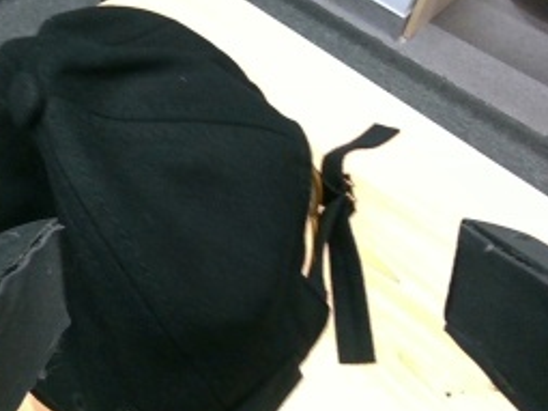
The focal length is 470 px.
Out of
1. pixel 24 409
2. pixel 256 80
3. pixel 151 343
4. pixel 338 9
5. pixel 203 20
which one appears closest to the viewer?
pixel 151 343

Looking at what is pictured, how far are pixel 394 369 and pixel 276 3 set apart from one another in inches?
58.13

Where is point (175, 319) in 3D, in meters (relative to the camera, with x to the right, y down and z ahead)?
(-0.030, 0.034, 0.136)

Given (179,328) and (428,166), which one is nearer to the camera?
(179,328)

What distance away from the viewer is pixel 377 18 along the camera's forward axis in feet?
5.199

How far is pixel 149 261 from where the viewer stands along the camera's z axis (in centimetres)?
13.4

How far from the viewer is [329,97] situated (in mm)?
538

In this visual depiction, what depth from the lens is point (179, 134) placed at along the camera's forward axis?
0.156m

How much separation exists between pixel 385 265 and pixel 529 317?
36.0cm

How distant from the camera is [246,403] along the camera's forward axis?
0.165m

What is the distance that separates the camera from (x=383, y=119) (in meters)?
0.531

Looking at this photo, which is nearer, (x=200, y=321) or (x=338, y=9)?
(x=200, y=321)

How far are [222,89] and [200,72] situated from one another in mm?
11

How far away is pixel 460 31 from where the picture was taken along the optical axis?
1640mm

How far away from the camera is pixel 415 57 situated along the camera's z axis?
1538 mm

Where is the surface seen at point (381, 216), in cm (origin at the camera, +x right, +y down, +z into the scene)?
(10.0, 1.0, 45.9)

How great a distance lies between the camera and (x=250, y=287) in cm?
15.5

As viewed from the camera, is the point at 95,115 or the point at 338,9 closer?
the point at 95,115

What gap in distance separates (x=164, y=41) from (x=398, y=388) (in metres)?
0.312

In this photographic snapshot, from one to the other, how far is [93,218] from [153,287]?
0.026 meters

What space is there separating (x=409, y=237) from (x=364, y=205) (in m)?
0.050

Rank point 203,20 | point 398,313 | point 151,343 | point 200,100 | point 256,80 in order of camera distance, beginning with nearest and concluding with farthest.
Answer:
1. point 151,343
2. point 200,100
3. point 398,313
4. point 256,80
5. point 203,20

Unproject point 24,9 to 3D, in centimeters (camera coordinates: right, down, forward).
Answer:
(-81.5, -64.2, 143.9)
